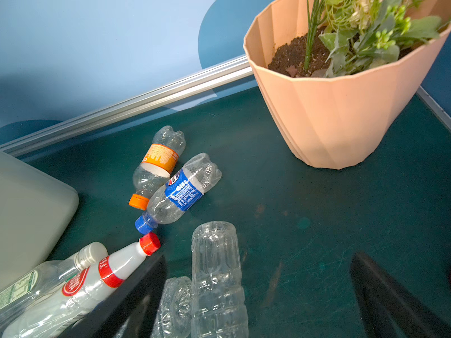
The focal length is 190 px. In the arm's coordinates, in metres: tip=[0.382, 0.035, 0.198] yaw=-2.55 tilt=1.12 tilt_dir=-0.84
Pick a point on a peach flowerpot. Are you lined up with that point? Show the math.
Peach flowerpot: at (332, 117)
Where the gripper would land, going straight down: (292, 286)
Gap right in the image ≈ 0.069 m
Gap up in the image ≈ 0.120 m
Image right, in the arm's axes = (cos(yaw), sin(yaw)) = (cos(-2.55), sin(-2.55)) = (-0.830, -0.558)
Image up, in the arm's axes = (-sin(yaw), cos(yaw)) = (0.558, -0.830)
Move = gap right * image right + gap up * image up = 0.069 * (-0.830, -0.558) + 0.120 * (0.558, -0.830) = (0.010, -0.138) m
Target = tip + move = (0.382, 0.035) + (0.010, -0.138) = (0.392, -0.103) m
Length of the move = sqrt(0.010^2 + (-0.138)^2) = 0.138 m
Lined up (within 0.02 m)? 0.138 >= 0.02, so no
